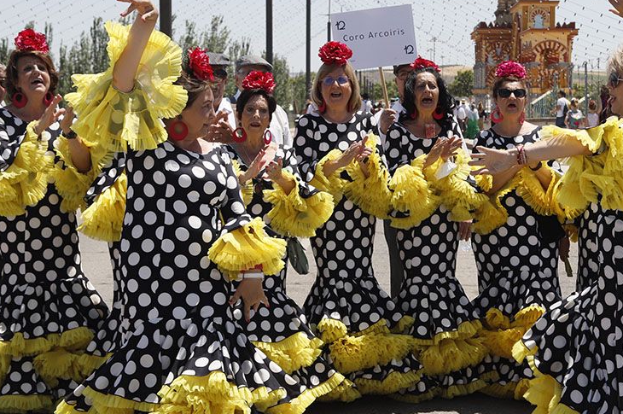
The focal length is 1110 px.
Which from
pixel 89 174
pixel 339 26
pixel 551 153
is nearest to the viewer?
pixel 551 153

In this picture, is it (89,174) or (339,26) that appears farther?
(339,26)

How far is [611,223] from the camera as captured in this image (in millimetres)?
4579

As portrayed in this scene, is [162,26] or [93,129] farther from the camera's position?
[162,26]

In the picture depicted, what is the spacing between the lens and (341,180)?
6667mm

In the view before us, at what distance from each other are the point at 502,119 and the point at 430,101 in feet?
1.52

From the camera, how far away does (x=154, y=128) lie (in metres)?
4.73

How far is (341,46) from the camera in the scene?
686 cm

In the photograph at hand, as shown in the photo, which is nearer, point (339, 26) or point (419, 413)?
point (419, 413)

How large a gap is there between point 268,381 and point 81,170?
1.91 m

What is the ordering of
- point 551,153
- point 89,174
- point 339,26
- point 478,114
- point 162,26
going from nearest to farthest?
point 551,153 < point 89,174 < point 339,26 < point 162,26 < point 478,114

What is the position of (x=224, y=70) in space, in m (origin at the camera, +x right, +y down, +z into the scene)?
(-0.66, -1.04, 8.55)

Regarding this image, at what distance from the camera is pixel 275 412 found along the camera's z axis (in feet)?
15.7

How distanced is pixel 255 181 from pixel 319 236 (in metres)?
0.59

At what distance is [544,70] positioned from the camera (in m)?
66.2

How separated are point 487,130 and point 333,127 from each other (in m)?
1.00

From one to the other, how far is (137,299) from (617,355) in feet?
6.63

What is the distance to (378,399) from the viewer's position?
6622 millimetres

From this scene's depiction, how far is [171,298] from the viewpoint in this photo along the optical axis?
4770 millimetres

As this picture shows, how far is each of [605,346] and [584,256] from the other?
2.59 feet

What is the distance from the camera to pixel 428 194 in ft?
21.8

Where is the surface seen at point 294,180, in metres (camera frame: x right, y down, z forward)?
(-0.09, -0.15, 6.18)

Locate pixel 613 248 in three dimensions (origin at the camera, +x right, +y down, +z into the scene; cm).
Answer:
(125, 17, 456)
